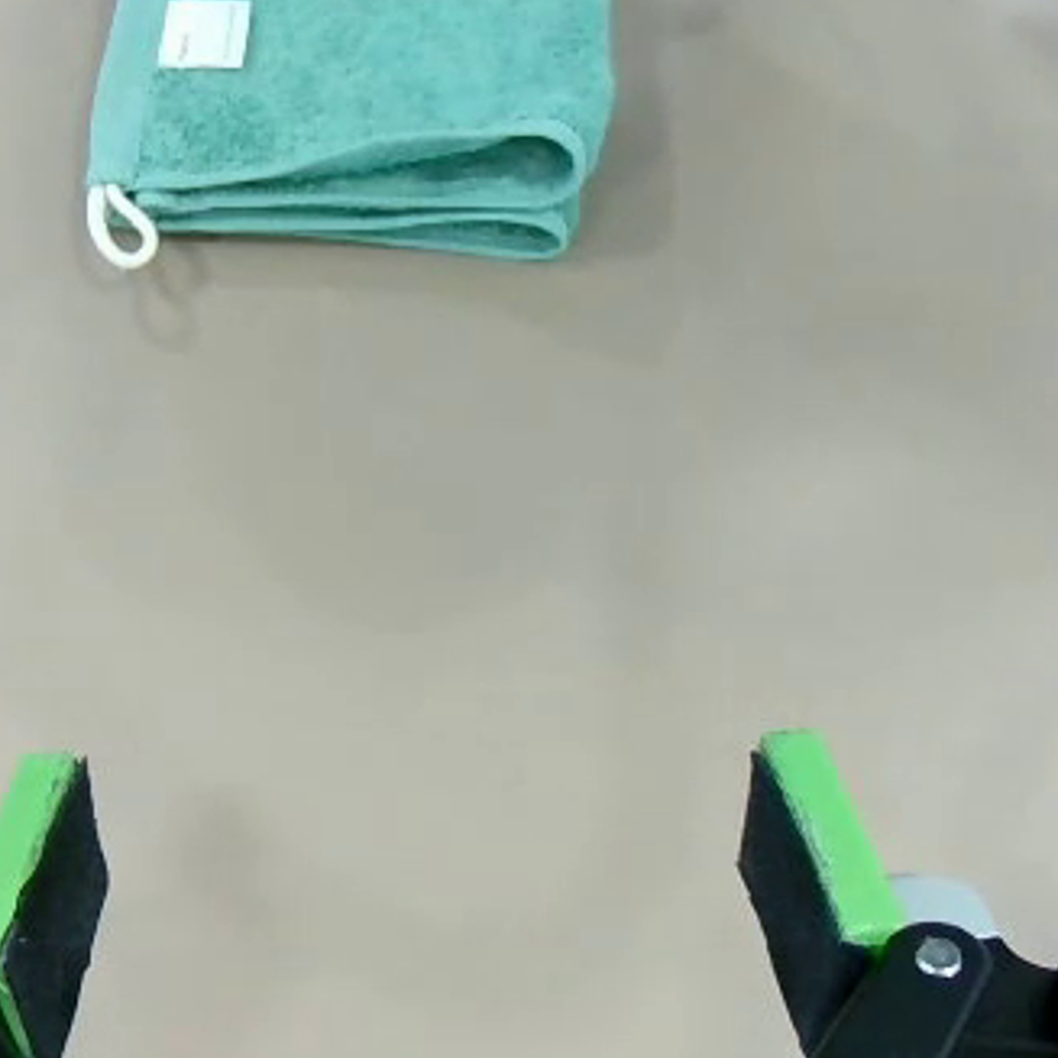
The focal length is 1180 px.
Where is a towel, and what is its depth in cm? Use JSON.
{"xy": [406, 105], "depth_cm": 39.4}
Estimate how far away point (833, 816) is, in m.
0.11
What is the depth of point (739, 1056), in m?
0.30
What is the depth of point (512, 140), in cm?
39.0
